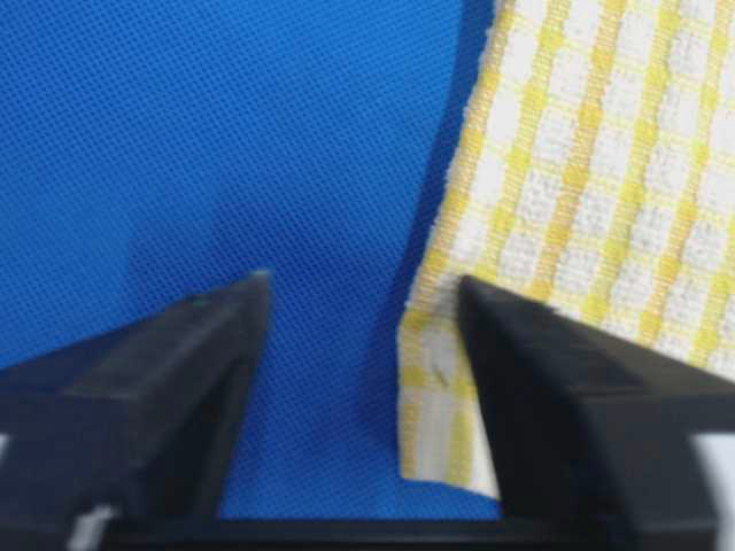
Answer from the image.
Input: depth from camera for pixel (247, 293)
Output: approximately 14.5 cm
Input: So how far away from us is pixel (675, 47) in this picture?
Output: approximately 16.7 cm
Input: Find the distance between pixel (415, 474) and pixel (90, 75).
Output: approximately 11.5 cm
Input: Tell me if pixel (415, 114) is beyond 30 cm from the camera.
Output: no
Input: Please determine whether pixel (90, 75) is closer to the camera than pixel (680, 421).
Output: no
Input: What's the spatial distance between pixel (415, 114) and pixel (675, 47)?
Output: approximately 6.3 cm
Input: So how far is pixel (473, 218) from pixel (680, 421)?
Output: approximately 8.0 cm
